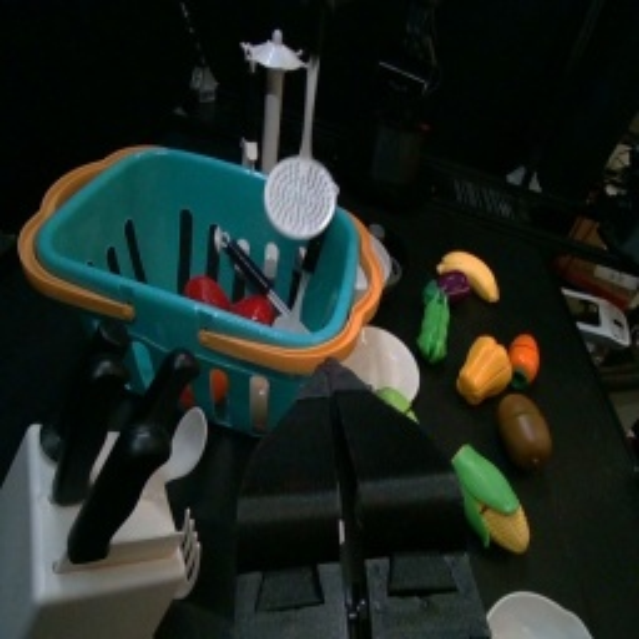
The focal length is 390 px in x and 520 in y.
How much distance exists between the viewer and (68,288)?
0.32 metres

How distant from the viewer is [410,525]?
0.07 meters

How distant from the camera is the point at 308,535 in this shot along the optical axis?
64mm

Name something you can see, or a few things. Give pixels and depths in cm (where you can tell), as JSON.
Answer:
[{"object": "white knife block", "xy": [86, 592]}, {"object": "strainer", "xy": [298, 193], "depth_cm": 43.0}]

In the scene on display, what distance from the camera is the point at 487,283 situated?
2.073 feet

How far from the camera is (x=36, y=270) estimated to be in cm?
31.4

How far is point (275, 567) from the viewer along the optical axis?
0.06 meters

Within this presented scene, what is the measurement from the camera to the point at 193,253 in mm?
481

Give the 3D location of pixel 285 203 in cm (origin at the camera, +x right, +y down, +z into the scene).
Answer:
(-3.8, -9.7, 42.7)

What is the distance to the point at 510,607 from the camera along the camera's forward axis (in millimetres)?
326

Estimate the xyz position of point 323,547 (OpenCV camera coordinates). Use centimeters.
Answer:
(0.0, 2.8, 6.4)
